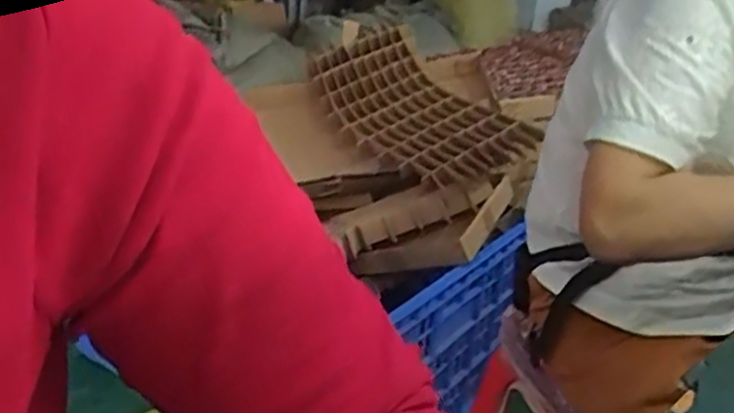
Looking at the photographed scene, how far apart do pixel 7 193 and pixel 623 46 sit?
69.3cm

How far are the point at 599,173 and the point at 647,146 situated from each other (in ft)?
0.20

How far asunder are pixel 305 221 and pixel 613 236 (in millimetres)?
514

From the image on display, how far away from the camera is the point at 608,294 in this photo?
86.4 cm

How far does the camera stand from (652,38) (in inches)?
29.42

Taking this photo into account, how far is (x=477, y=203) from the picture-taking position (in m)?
1.56

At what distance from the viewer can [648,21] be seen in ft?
2.45

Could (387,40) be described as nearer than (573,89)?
No

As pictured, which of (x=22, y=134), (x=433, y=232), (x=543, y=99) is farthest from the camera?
(x=543, y=99)

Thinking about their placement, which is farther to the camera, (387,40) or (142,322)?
(387,40)

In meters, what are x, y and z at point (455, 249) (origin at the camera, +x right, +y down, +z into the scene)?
(0.179, 0.087, 1.474)

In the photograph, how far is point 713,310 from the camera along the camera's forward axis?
800mm

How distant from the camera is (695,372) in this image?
20.86 inches

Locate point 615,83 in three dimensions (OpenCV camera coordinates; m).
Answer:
(0.253, -0.125, 0.747)

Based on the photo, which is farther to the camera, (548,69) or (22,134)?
(548,69)

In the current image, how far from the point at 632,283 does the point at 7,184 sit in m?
0.80

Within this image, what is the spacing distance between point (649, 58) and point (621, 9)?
9.6cm

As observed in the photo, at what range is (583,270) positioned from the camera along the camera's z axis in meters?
0.91

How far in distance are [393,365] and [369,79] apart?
148.3 centimetres

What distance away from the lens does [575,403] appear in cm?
96.5

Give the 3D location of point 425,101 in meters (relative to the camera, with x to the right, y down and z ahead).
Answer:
(0.134, -0.240, 1.670)

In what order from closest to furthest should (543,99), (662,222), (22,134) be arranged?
1. (22,134)
2. (662,222)
3. (543,99)

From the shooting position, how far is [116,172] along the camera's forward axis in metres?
0.23
